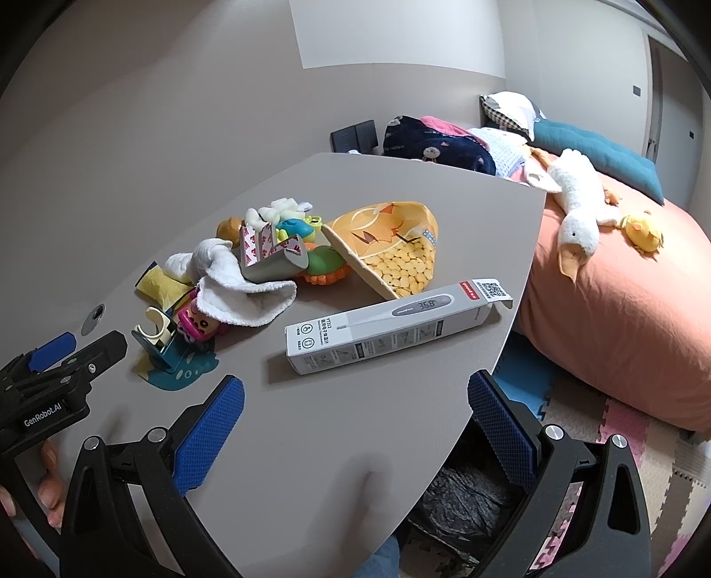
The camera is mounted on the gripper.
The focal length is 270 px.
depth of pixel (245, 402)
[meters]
0.175
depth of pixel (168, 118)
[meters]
0.291
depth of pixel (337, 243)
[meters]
0.220
